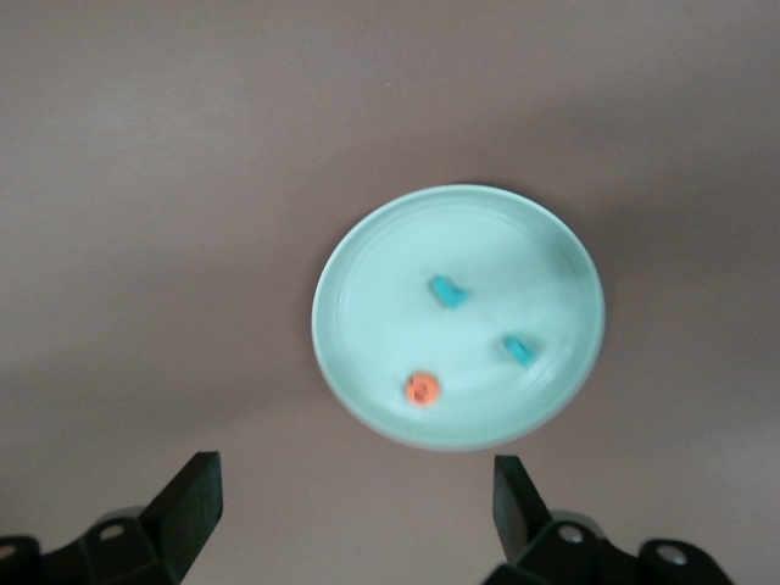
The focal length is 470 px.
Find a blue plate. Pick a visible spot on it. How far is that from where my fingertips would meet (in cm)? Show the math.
Where the fingertips would meet: pixel (361, 466), depth ≈ 16.4 cm
Blue plate: pixel (461, 285), depth ≈ 33.4 cm
Forward = object depth − fingertip depth = 33.4 − 16.4 = 17.0 cm
Right of the fingertips ≈ 5.9 cm
Down from the fingertips ≈ -6.6 cm
Distance = √(forward² + right² + down²) = √(17.0² + 5.9² + (-6.6)²) = 19.2 cm
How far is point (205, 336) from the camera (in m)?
0.36
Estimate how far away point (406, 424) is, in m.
0.36
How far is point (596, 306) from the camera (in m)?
0.32
